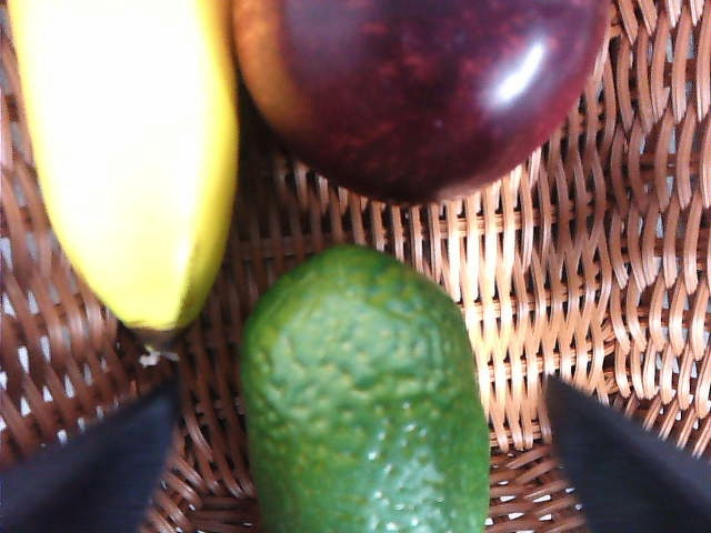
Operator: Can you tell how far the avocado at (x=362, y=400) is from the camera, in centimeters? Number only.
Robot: 9.2
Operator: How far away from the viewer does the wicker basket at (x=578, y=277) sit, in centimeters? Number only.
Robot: 15.3
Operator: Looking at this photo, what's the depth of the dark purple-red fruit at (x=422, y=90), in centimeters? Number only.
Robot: 7.9
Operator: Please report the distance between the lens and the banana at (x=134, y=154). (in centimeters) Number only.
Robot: 9.7
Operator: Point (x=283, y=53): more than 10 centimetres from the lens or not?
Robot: No
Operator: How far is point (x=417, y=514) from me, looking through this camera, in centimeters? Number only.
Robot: 9.7
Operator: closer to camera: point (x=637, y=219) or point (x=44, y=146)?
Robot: point (x=44, y=146)
